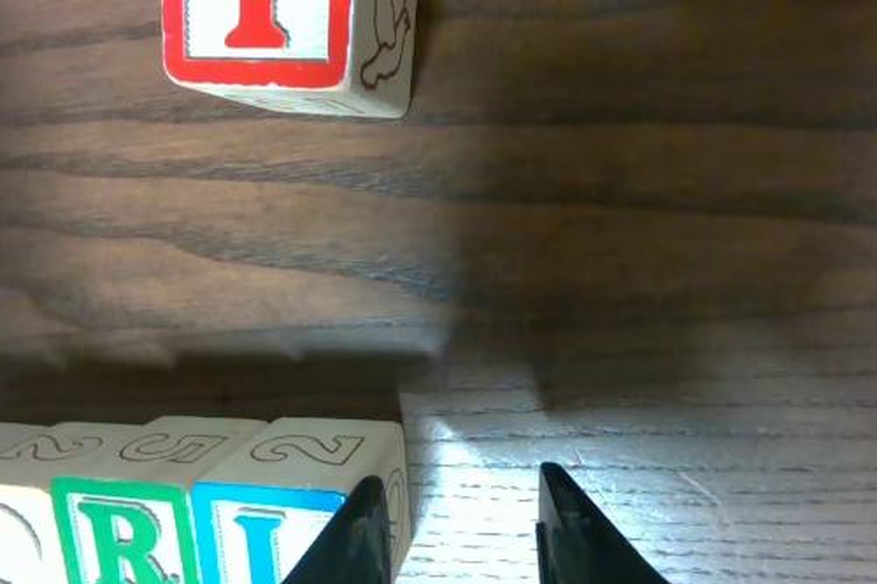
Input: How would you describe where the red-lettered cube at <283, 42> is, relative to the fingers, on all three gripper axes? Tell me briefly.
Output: Should be 2.2 centimeters left, 7.3 centimeters up and 1.6 centimeters forward.
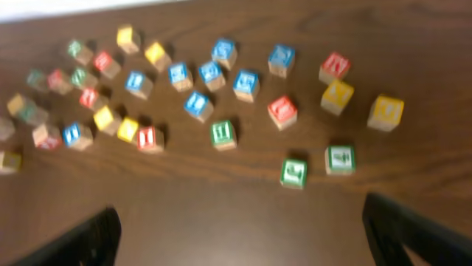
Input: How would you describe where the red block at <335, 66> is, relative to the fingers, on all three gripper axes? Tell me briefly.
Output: Should be 14.0 centimeters right, 1.6 centimeters up and 26.6 centimeters forward.
